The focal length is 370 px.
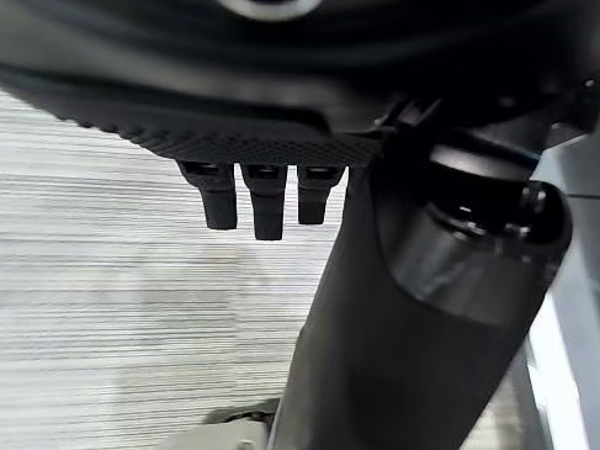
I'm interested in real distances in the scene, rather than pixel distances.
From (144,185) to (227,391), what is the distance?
1.192 ft

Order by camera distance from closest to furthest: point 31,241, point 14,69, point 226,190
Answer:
point 14,69 < point 226,190 < point 31,241

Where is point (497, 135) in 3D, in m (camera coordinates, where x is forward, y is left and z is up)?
(0.065, -0.035, 0.016)

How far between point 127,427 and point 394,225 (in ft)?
2.010

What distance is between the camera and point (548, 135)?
0.216 feet

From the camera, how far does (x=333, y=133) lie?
72 millimetres

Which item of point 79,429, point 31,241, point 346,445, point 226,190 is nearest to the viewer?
point 346,445

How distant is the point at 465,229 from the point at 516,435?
0.740 m

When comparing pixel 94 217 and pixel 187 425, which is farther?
pixel 94 217

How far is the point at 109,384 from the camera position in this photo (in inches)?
21.71

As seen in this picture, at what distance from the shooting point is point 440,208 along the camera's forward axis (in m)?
0.064

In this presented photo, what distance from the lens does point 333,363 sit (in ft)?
0.281

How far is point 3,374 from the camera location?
536mm

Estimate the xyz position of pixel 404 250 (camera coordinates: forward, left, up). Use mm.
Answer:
(67, -19, -5)

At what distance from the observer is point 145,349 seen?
1.876 ft

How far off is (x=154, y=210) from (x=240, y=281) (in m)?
0.188

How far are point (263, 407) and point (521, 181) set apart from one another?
0.590 m

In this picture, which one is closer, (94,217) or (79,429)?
(79,429)

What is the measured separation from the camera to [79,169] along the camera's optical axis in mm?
637

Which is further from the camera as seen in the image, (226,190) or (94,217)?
(94,217)

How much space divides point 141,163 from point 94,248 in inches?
6.34

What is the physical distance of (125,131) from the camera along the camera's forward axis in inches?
2.90

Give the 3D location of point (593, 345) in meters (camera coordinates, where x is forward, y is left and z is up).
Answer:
(0.508, -0.413, -0.170)
